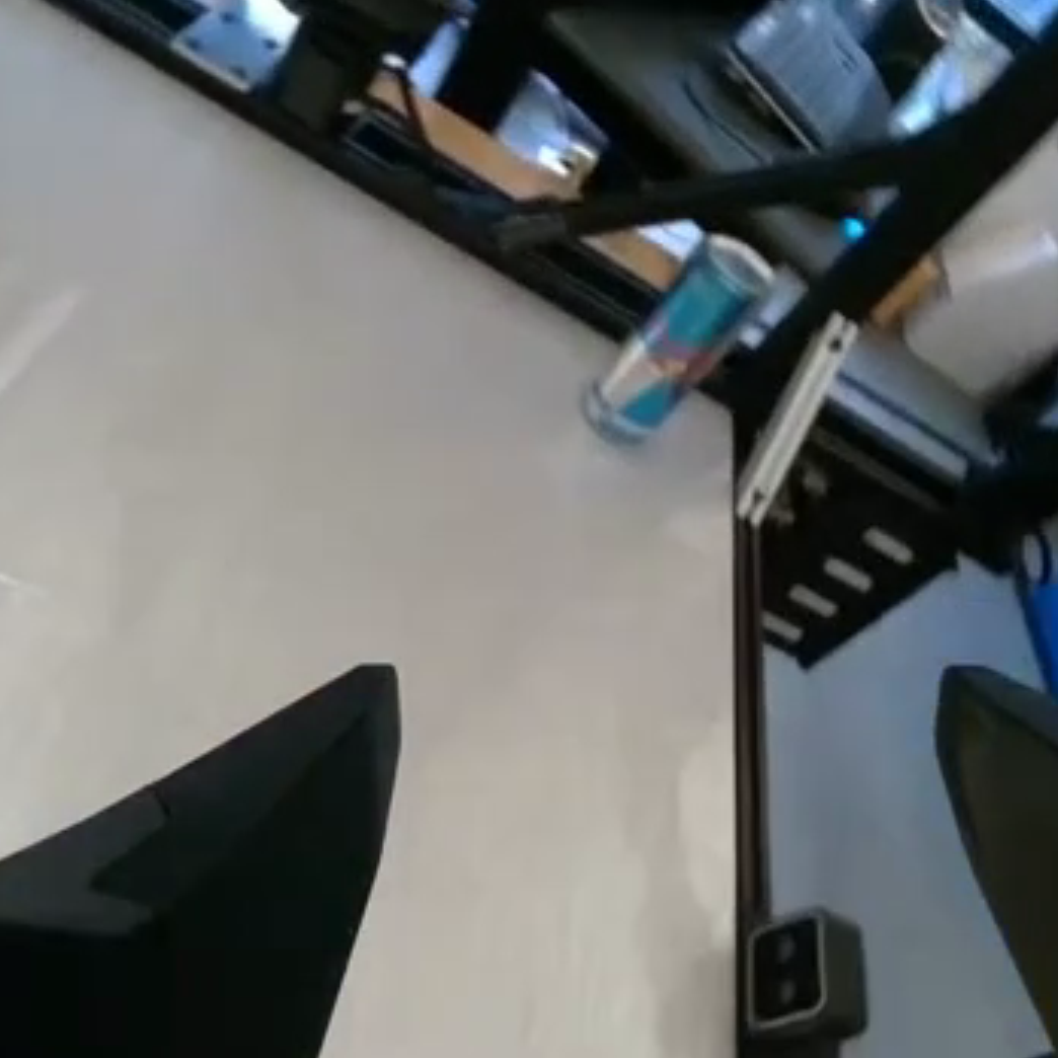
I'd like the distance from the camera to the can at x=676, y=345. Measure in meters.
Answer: Somewhere near 0.582 meters.
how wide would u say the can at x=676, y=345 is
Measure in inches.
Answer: About 1.9 inches.
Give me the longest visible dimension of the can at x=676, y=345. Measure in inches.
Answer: It's 5.5 inches long.
